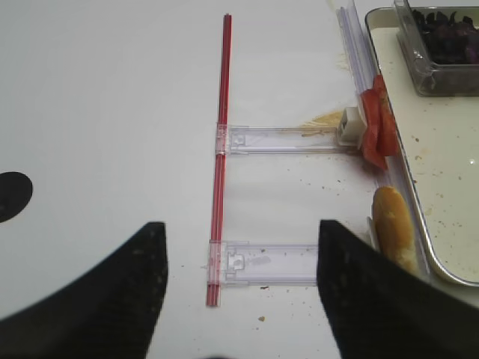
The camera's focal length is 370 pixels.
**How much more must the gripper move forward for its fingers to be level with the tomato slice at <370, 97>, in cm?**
26.7 centimeters

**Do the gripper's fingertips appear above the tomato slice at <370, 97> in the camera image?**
No

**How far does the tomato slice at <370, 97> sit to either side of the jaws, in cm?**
Right: 13.3 centimeters

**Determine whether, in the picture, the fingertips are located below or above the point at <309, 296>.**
Above

